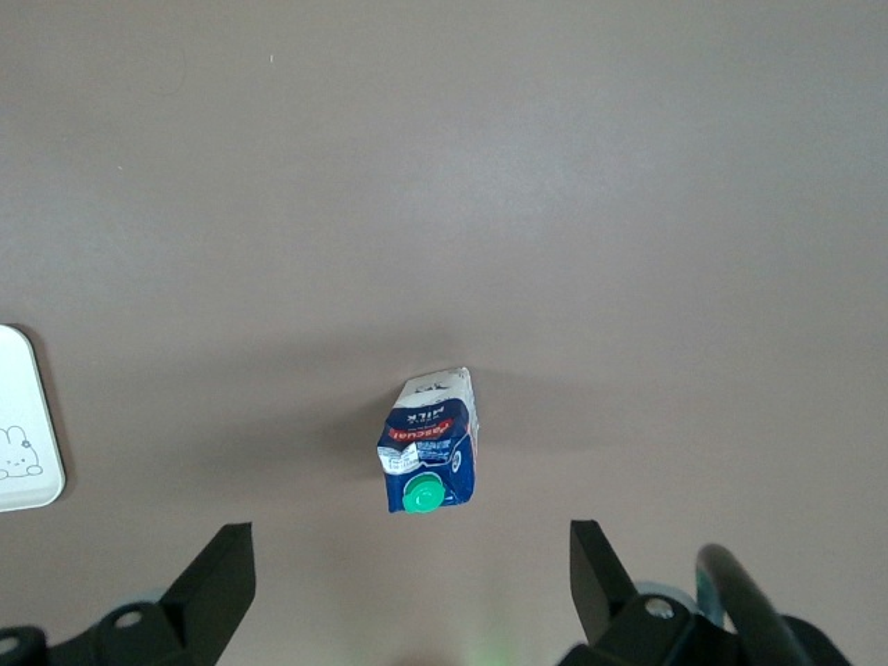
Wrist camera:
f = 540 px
The approach depth from the fingertips to the milk at (x=432, y=458) is about 26 centimeters.
